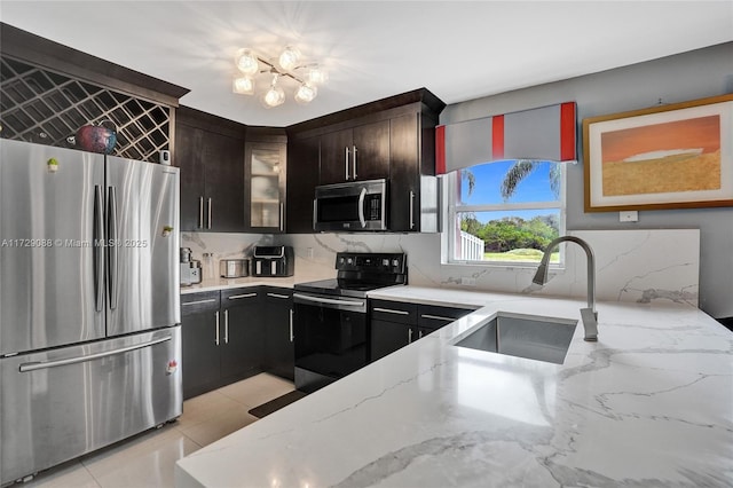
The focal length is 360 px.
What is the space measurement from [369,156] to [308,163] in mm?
688

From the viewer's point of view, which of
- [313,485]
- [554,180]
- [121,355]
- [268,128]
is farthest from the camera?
[268,128]

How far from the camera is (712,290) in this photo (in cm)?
204

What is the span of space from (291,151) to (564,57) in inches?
91.3

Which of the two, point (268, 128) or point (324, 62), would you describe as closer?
point (324, 62)

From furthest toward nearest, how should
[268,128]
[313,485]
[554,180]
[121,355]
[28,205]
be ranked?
[268,128], [554,180], [121,355], [28,205], [313,485]

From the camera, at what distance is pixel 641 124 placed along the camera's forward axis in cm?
216

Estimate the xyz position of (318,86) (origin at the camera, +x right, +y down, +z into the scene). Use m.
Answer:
(-0.33, -1.08, 2.47)

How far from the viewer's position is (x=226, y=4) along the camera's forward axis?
162cm

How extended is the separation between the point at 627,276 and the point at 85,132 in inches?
132

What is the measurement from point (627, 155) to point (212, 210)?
3.10 meters

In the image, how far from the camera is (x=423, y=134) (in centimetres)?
270

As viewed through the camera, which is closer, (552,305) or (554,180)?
(552,305)

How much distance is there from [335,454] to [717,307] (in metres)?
2.49

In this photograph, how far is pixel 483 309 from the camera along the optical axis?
1.92 metres

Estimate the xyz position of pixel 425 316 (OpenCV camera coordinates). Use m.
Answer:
(0.37, 0.46, 2.28)

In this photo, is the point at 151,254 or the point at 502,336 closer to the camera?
the point at 502,336

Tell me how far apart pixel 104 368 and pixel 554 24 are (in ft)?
9.87

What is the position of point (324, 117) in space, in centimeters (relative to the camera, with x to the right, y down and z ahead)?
(-36, -109, 311)

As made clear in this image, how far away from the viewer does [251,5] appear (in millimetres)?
1620

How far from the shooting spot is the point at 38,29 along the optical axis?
1.84m

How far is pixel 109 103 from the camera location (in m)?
2.49

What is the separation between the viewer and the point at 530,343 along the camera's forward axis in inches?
71.0
